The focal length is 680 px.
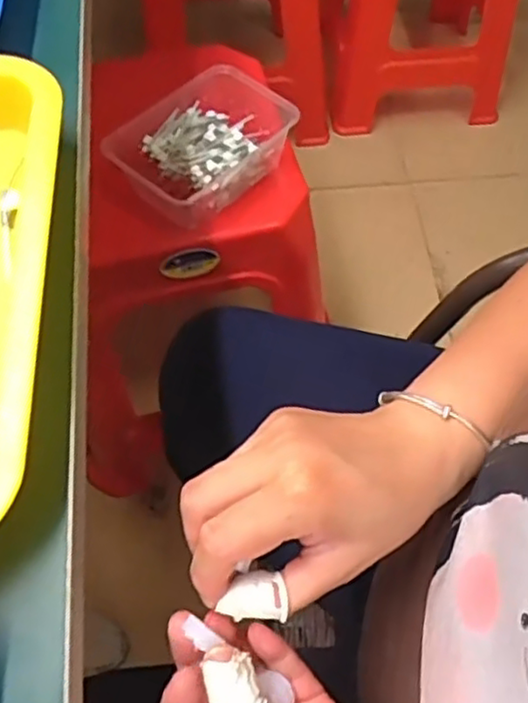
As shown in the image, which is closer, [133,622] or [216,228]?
[216,228]

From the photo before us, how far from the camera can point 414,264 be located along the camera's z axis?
4.045ft

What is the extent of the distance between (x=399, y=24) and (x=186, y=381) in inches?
49.97

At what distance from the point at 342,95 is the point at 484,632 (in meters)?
1.255

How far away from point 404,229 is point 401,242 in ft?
0.088

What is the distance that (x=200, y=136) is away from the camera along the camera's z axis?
2.251ft

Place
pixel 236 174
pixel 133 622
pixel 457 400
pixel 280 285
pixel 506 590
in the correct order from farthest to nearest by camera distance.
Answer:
1. pixel 133 622
2. pixel 280 285
3. pixel 236 174
4. pixel 457 400
5. pixel 506 590

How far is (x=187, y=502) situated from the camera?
303 millimetres

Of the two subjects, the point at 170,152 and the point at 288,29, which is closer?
the point at 170,152

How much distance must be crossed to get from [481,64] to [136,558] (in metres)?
1.059

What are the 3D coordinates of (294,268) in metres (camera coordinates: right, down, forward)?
(0.034, -0.089, 0.726)

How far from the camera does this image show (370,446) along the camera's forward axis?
306 millimetres

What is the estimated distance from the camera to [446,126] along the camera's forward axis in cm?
138.2

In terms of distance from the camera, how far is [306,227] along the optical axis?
0.699 metres

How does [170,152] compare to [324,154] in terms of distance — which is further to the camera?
[324,154]

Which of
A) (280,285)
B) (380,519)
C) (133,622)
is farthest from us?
(133,622)

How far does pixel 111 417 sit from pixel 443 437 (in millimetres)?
644

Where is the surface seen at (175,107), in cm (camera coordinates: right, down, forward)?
(-8.7, -24.5, 69.3)

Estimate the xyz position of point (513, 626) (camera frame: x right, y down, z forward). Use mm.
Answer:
(96, 105, 251)

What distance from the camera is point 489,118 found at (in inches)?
53.96

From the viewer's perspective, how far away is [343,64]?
4.245 ft

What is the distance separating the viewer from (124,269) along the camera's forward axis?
0.694m

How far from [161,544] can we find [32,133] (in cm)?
73.9
